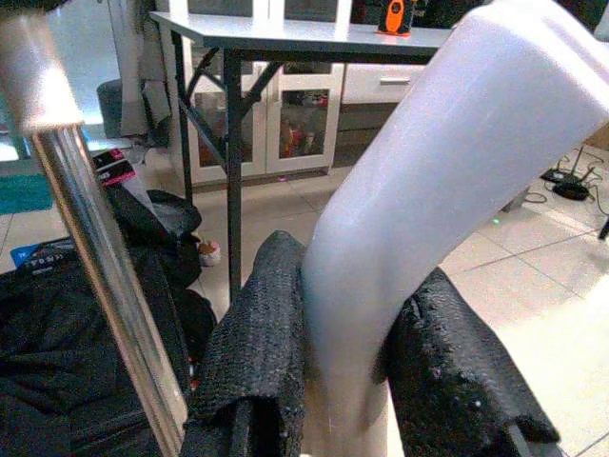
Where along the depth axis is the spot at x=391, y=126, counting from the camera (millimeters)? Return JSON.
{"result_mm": 65}
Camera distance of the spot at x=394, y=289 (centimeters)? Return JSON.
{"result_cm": 6.5}
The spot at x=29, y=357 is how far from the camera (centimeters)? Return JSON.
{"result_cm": 54.5}
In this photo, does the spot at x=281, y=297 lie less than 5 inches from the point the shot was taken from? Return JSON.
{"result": true}
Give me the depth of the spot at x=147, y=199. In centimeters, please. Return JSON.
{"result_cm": 93.5}
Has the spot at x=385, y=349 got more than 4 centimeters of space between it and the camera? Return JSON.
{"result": true}
